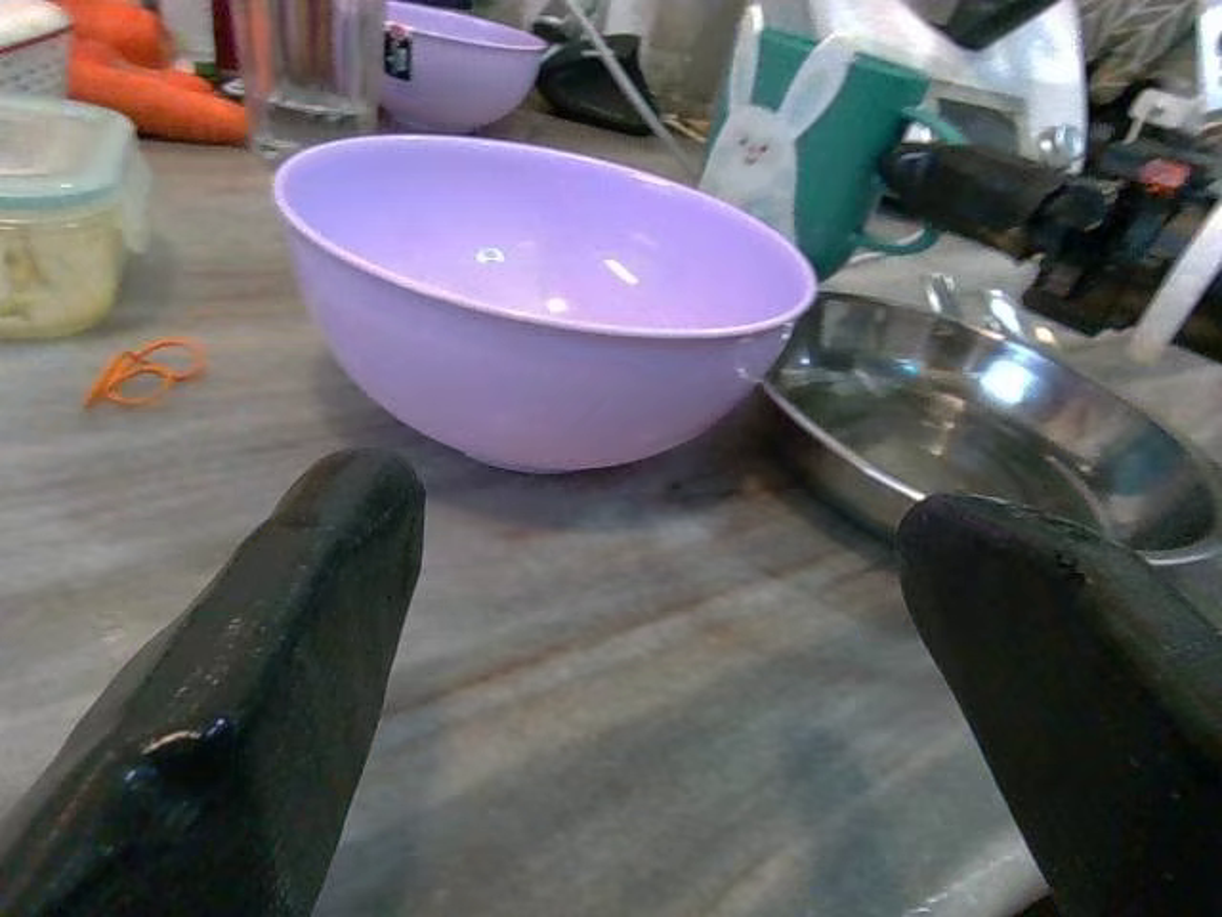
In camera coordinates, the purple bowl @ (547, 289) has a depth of 26 cm.
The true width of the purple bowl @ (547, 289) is 12 cm.
